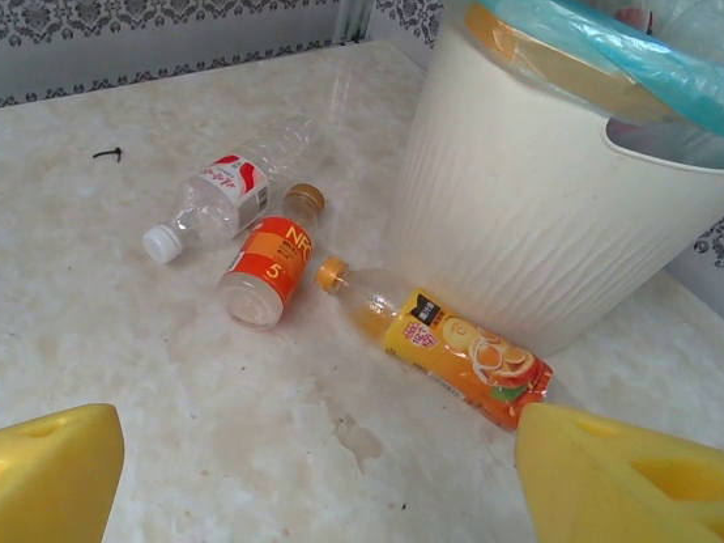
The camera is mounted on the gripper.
### If you average the pixel positions of the orange bottle at pixel (495, 373) and the white-capped bottle at pixel (231, 192), is the result to the right or left of the orange bottle at pixel (495, 373)?
left

### Pulling the orange bottle at pixel (495, 373) to centre it in the picture: is the trailing edge its right or left side?
right

### If this photo were rotated a quarter turn clockwise, which part would the white-capped bottle at pixel (231, 192) end up in, bottom or top?
top

